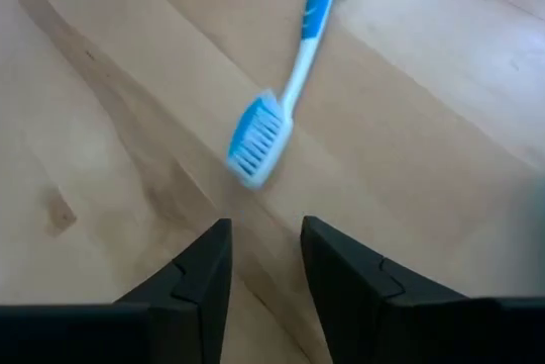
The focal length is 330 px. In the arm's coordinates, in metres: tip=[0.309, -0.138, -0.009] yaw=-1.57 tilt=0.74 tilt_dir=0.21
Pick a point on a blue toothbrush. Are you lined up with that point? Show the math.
Blue toothbrush: at (268, 106)
Spot straight below the gripper: (275, 238)
Offset right in the picture ≈ 0.000 m
Offset up in the picture ≈ 0.046 m
Picture right, in the arm's axes = (cos(yaw), sin(yaw)) = (cos(-1.57), sin(-1.57)) = (0.001, -1.000)
Picture up, in the arm's axes = (-sin(yaw), cos(yaw)) = (1.000, 0.001)
Move = offset right · picture right + offset up · picture up = 0.000 · (0.001, -1.000) + 0.046 · (1.000, 0.001) = (0.046, 0.000) m
Goal = tip + move = (0.309, -0.138) + (0.046, 0.000) = (0.355, -0.138) m
Distance to move = √(0.046² + 0.000²) = 0.046 m
Lined up (within 0.02 m)? 0.046 ≥ 0.02, so no
